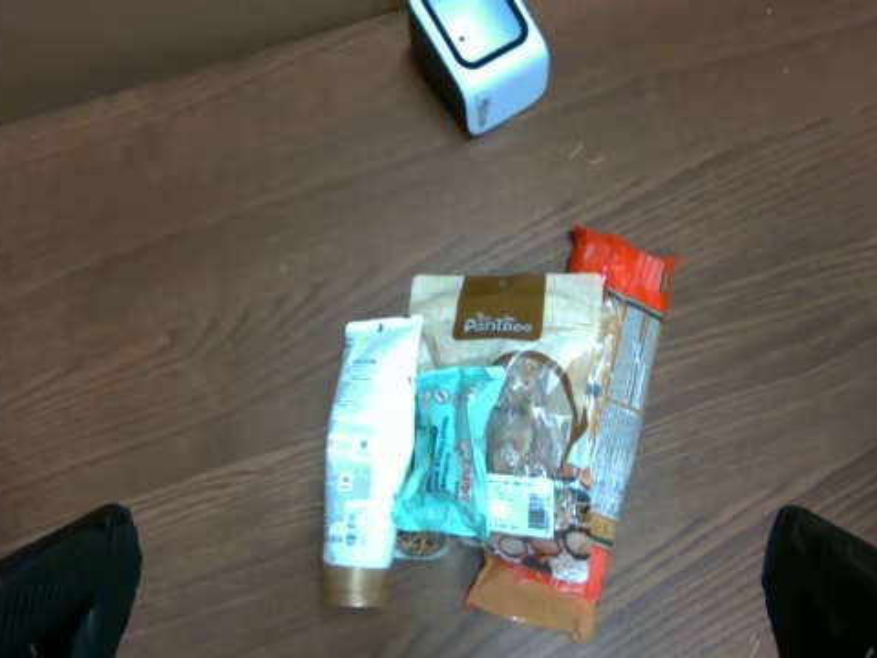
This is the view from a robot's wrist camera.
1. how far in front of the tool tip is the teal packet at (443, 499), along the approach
255 millimetres in the pointing direction.
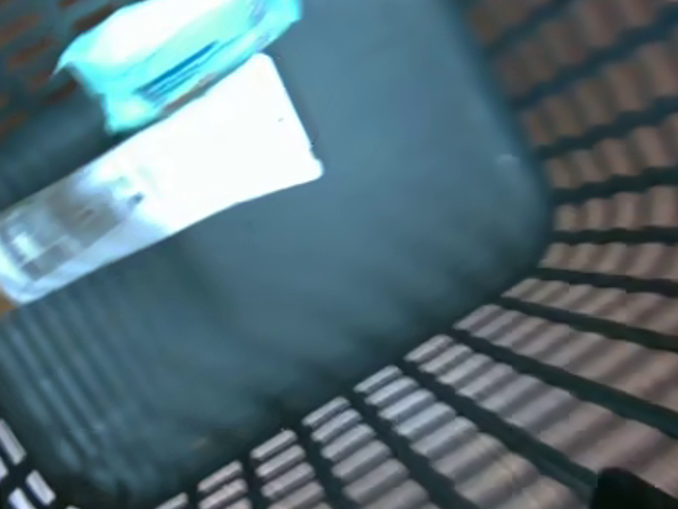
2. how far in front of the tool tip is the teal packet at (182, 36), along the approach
244 millimetres in the pointing direction.
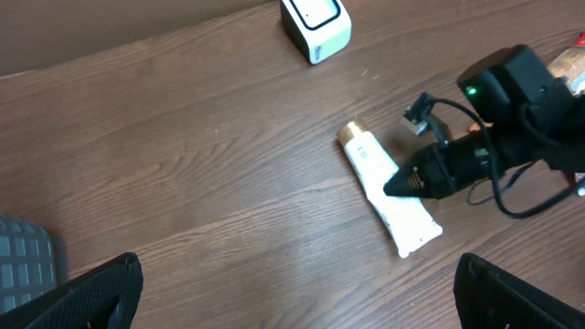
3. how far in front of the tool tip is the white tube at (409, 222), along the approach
287 millimetres in the pointing direction.
